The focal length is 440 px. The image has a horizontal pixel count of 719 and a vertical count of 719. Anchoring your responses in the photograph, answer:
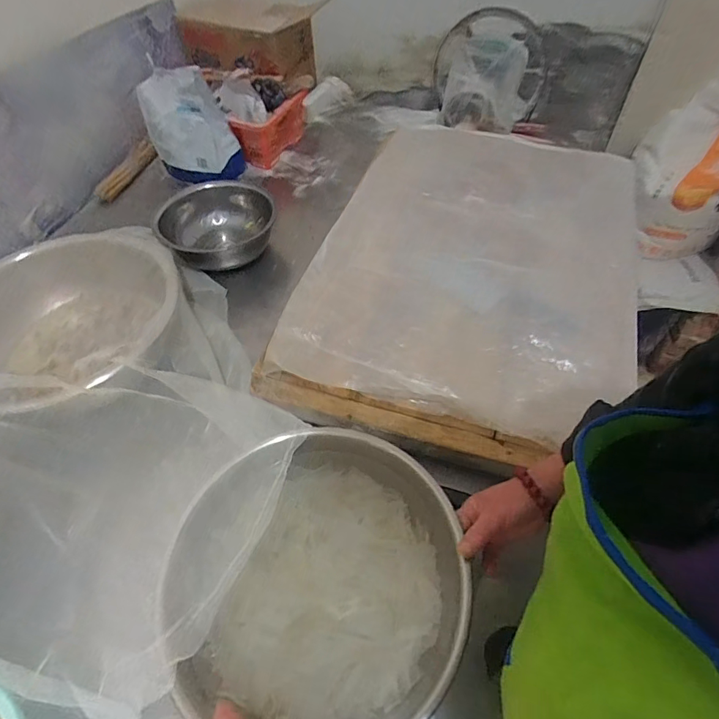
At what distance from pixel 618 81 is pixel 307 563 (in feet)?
5.182

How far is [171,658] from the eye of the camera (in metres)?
0.427

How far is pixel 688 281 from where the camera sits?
1388mm

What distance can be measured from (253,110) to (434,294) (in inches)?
29.33

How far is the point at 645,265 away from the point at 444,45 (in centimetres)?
91.3

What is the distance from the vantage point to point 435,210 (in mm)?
954

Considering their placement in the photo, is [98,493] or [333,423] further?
[333,423]

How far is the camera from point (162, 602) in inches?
17.99

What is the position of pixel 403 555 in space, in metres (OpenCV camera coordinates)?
(0.055, 0.241, 0.542)

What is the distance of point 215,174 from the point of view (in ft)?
3.630

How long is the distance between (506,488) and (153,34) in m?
1.526

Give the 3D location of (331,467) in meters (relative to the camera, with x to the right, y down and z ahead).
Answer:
(-0.038, 0.150, 0.609)

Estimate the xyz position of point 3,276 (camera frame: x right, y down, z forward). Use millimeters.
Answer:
(-610, -142, 757)

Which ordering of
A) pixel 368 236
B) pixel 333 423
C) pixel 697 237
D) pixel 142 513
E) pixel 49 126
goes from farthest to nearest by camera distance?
pixel 697 237 > pixel 49 126 > pixel 368 236 > pixel 333 423 > pixel 142 513

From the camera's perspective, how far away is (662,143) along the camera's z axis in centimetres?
127.5

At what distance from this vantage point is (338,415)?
2.170ft

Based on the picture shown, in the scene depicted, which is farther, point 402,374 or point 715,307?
point 715,307

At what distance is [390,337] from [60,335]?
0.618 meters

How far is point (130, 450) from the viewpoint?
58.7cm

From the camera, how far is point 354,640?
48.9cm

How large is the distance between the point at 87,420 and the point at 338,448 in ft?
1.128

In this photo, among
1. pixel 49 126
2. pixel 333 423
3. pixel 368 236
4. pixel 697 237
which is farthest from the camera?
pixel 697 237

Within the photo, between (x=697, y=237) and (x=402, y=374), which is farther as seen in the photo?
(x=697, y=237)
